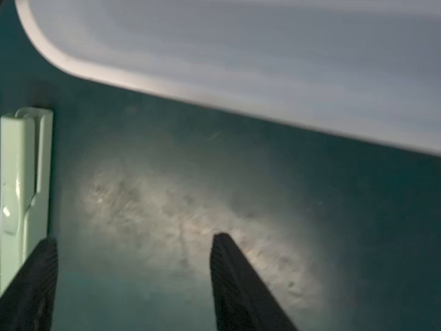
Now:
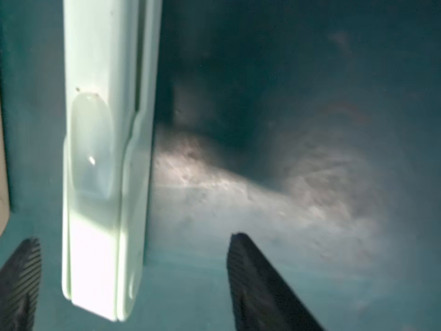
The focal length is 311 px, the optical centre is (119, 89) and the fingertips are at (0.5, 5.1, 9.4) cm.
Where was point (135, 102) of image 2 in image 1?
[34, 190]
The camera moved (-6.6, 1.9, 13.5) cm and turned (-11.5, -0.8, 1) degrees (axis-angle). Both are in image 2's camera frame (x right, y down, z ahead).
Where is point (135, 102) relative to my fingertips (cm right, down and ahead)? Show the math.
Same point in image 1: (34, 190)
Lens distortion: small
Without the rotation = (34, 190) rotated by (11.5, 0.8, -1) degrees = (43, 125)
Disparity in x = 43 − 135 = -92 px
Pixels from centre = 43 − 119 = -76 px
Depth = (focal length × move right − pixels from centre × move ahead) ÷ disparity = (311 × (-6.6) − (-76) × 13.5) ÷ (-92) = (-2052.6 − (-1026)) ÷ (-92) = -1026.6 ÷ (-92) = 11.2 cm
Right of the camera = (x − centre x) × depth ÷ focal length = (135 − 119) × 11.2 ÷ 311 = 0.6 cm
Down from the camera = (y − centre y) × depth ÷ focal length = (102 − 89) × 11.2 ÷ 311 = 0.5 cm
Offset = (right, down, depth) − fingertips = (0.6, 0.5, 11.2) − (0.5, 5.1, 9.4) = (0.1, -4.6, 1.8) cm
Between the fingers? no
